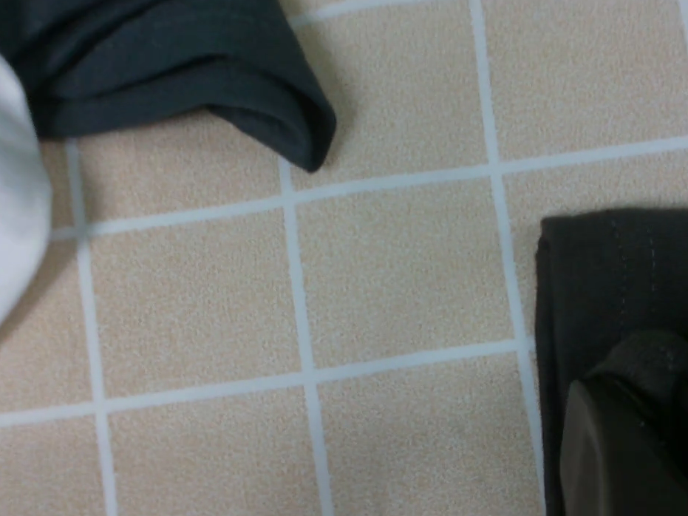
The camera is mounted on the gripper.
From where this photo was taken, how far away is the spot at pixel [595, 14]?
14.7 centimeters.
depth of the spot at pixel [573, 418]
11.2 centimeters.
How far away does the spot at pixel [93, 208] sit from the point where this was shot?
15.1 centimeters.
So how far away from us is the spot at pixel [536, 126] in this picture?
14.6 centimeters.
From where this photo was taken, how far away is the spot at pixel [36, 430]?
14.9 centimeters.
